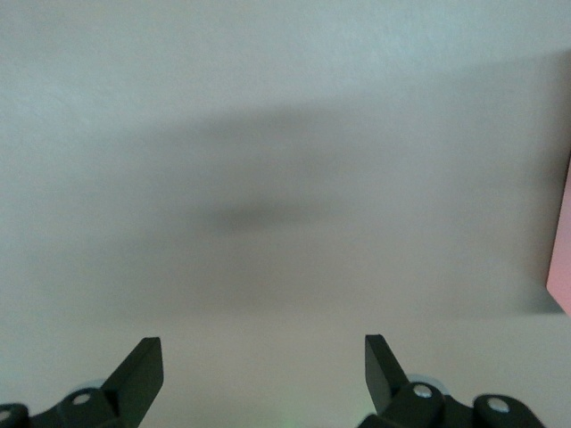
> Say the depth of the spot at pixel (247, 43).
38.1cm.
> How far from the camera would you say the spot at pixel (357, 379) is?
55.3cm.
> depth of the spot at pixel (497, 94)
37.5cm.
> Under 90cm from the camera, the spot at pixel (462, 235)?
Yes.
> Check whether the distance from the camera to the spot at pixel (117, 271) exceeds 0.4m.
Yes.
